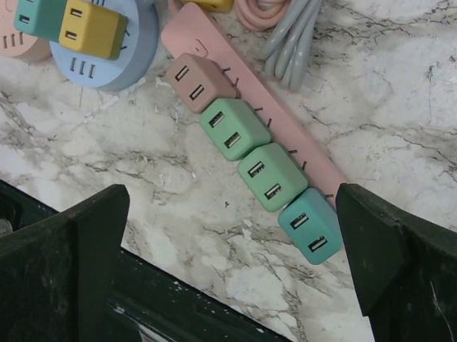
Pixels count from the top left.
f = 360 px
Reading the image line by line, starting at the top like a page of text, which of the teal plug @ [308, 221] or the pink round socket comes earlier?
the pink round socket
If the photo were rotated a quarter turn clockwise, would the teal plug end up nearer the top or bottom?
bottom
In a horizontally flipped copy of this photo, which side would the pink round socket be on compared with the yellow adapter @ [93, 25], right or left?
right
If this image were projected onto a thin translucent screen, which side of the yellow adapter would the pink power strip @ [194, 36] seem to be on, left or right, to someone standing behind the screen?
left
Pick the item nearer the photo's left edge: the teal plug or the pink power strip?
the pink power strip
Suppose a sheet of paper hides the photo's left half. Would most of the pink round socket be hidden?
yes
